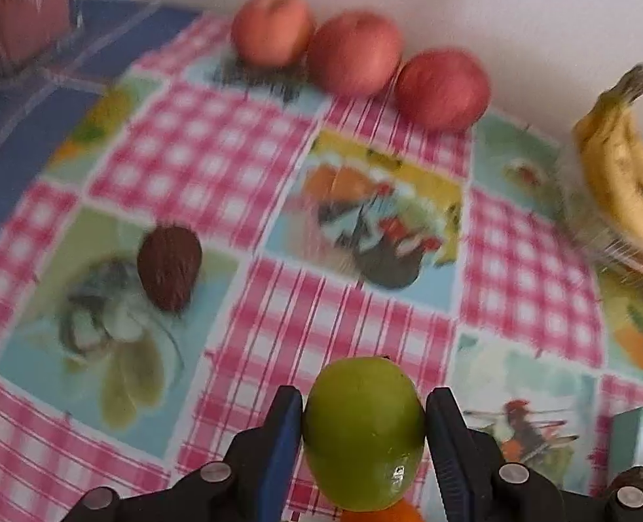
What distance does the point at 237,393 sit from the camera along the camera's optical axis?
0.594ft

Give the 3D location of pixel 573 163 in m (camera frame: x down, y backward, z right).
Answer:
(-0.080, -0.261, 0.192)

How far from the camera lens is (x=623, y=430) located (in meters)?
0.184

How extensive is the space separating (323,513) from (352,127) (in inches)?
9.94

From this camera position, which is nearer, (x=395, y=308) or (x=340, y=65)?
(x=395, y=308)

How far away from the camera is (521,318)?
227 millimetres

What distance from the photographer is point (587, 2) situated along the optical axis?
0.774 ft

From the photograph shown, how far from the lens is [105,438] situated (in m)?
0.156

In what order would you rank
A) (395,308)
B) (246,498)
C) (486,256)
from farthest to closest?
(486,256)
(395,308)
(246,498)

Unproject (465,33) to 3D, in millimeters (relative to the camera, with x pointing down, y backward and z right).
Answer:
(-210, -306, 124)

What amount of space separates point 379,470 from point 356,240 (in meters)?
0.153

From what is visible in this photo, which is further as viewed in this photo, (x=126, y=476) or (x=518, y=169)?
(x=518, y=169)

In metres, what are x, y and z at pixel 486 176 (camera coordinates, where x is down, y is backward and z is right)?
(-0.070, -0.298, 0.131)

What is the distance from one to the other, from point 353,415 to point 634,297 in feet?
0.992

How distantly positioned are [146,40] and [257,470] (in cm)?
37.5

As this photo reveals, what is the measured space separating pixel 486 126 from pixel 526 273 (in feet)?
0.521

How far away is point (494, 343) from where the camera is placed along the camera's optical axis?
21.6 cm

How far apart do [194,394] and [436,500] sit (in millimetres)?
131

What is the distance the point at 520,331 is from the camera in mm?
222

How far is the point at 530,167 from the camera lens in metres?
0.316

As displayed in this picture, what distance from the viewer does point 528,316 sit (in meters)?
0.228

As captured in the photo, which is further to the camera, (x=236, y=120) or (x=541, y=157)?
(x=541, y=157)

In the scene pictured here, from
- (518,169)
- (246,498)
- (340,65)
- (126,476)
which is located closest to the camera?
(246,498)
